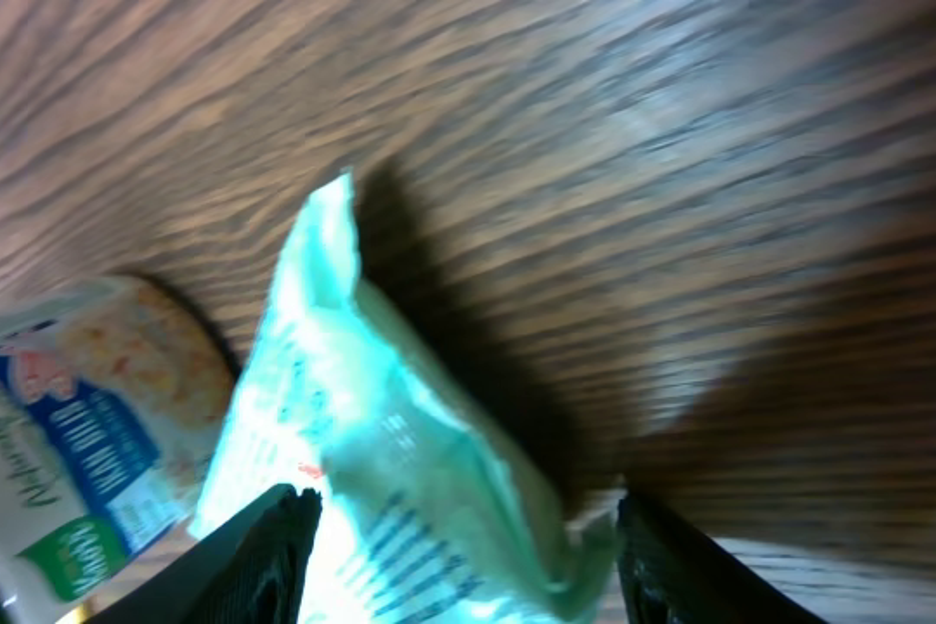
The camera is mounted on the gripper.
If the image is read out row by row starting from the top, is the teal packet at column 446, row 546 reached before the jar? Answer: No
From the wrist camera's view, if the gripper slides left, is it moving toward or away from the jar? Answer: Toward
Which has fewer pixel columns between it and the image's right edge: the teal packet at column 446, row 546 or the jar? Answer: The teal packet
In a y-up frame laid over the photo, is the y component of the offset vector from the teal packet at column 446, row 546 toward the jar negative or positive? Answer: Positive
